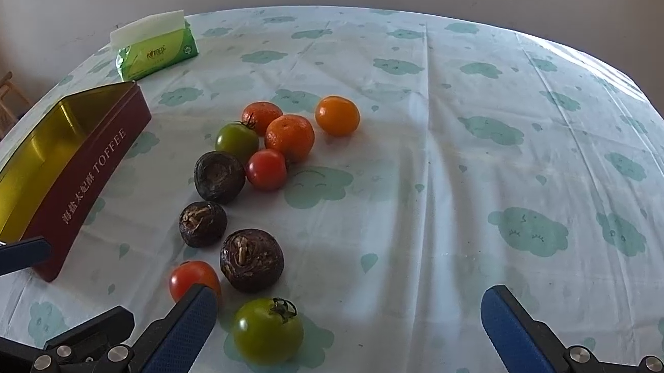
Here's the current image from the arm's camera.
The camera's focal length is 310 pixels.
[request] Counting sideways only, which of the red tomato located at column 265, row 170 or the green tissue pack sits farther from the right side of the frame?
(A) the green tissue pack
(B) the red tomato
[reply] (A) the green tissue pack
[request] If the green tomato located at column 268, row 329 were stacked directly on top of the green tissue pack, which way would the green tomato located at column 268, row 329 have to shift sideways in the image: right or left?
(A) left
(B) right
[reply] (A) left
